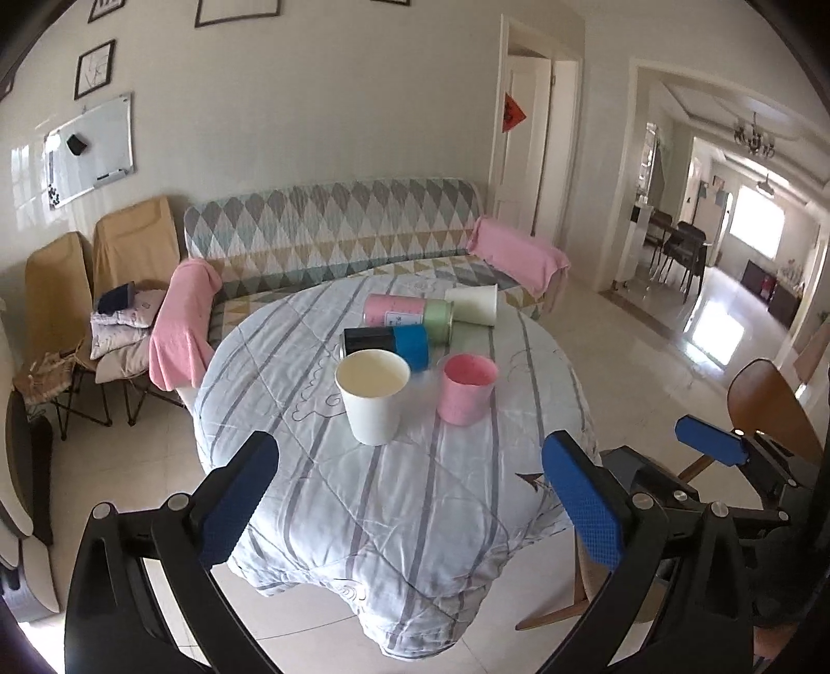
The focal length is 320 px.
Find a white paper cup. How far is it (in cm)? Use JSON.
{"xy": [372, 397], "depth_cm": 28.6}
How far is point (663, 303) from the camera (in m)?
2.419
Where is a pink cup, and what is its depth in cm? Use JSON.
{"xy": [466, 388], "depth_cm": 32.7}
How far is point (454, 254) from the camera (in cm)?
175.1
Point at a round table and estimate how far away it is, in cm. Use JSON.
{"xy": [415, 498], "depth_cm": 28.3}
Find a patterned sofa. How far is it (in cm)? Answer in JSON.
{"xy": [332, 234], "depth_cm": 141.2}
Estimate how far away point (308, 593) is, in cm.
67.6
